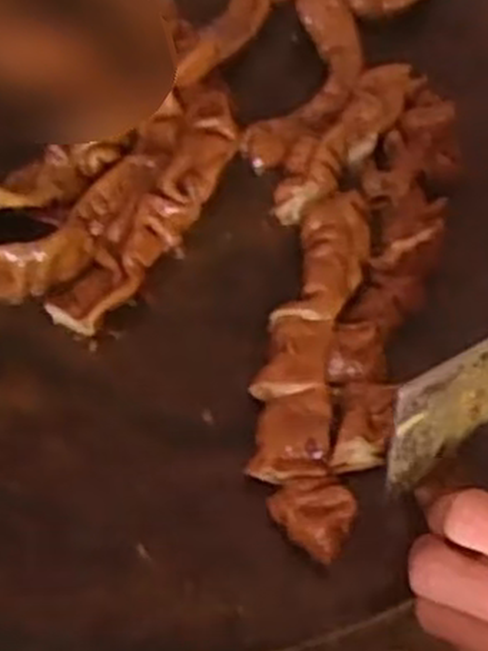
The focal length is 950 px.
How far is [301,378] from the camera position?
0.373 m

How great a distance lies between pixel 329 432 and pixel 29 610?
13.2 cm

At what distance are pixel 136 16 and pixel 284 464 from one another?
222mm

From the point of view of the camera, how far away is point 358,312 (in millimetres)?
391

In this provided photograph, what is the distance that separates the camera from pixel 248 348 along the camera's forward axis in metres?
0.395

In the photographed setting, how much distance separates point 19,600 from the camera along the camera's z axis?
346 millimetres

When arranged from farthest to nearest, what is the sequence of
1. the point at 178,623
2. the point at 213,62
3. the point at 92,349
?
the point at 213,62
the point at 92,349
the point at 178,623

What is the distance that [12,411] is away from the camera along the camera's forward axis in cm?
38.1

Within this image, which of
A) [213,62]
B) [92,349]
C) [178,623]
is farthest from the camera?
[213,62]

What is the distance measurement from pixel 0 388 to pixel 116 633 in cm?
11.1

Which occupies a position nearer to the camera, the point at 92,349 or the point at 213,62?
the point at 92,349

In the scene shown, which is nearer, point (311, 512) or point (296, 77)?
point (311, 512)

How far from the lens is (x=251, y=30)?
468 mm

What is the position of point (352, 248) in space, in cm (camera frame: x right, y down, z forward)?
(4.6, -3.2, 40.1)

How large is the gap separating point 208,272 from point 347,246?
0.061 metres

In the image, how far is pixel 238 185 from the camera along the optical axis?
1.454ft

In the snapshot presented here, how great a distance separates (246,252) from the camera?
0.418 meters

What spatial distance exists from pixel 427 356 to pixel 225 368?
8.5 centimetres

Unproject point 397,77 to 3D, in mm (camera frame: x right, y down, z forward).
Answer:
(70, -112, 447)

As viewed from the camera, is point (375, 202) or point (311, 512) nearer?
point (311, 512)

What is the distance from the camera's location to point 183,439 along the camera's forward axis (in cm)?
38.1

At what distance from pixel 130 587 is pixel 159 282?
0.437 ft

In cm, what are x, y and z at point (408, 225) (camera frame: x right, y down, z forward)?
(6.9, -4.1, 40.4)
